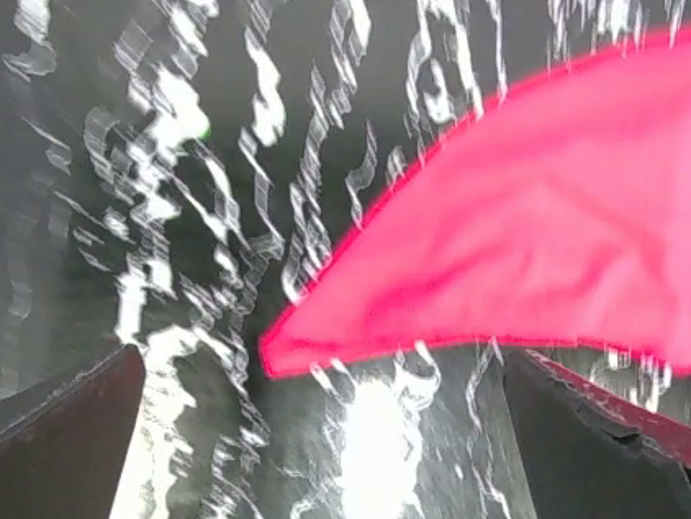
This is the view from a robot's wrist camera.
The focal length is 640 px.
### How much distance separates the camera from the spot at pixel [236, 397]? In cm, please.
Around 35.0 cm.

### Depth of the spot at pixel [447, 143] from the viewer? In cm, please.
Its depth is about 39.9 cm.

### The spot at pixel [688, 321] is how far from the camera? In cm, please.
About 39.8 cm from the camera.

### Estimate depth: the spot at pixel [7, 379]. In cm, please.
Maybe 33.3 cm.

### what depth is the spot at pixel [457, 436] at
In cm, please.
Approximately 36.7 cm.

